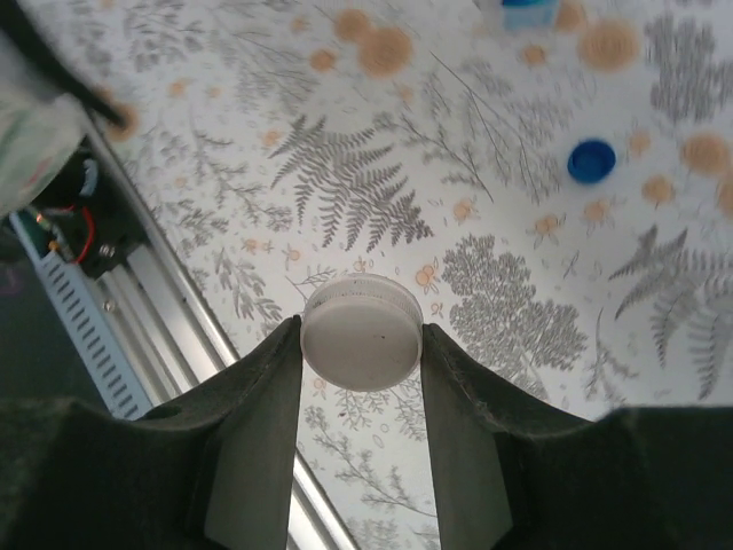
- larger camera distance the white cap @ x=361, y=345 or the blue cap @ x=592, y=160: The blue cap
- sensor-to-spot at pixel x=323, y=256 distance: 372 millimeters
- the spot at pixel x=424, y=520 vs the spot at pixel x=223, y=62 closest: The spot at pixel x=424, y=520
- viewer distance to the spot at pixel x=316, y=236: 376 millimeters
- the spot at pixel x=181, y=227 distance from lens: 409 millimeters
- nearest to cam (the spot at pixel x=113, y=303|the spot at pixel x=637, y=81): The spot at pixel x=637, y=81
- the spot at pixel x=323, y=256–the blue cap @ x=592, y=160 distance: 216 millimeters
